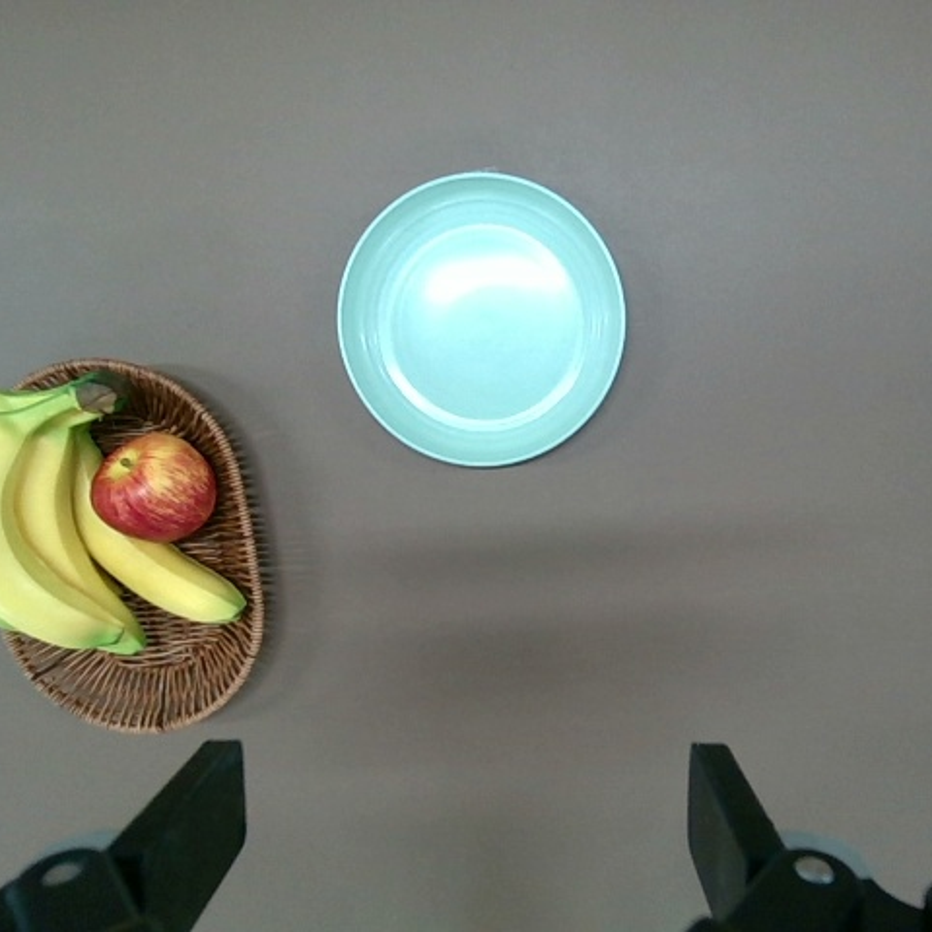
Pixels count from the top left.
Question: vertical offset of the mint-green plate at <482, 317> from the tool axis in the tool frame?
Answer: up by 14.0 centimetres

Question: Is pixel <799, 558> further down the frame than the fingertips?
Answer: no

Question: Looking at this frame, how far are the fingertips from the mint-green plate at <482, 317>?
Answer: 40.6 centimetres

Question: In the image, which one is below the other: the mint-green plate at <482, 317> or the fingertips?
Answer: the fingertips

